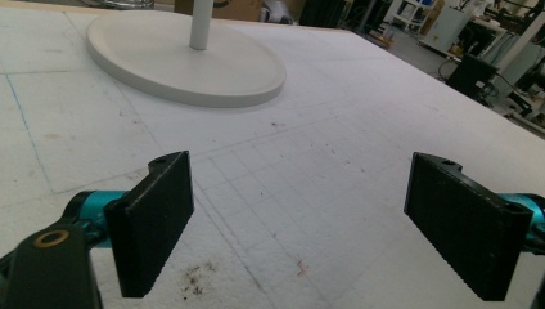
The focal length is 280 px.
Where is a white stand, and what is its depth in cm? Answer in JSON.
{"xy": [220, 71], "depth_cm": 28.4}
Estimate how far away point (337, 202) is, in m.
0.205
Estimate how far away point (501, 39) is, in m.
2.794
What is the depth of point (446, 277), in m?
0.182
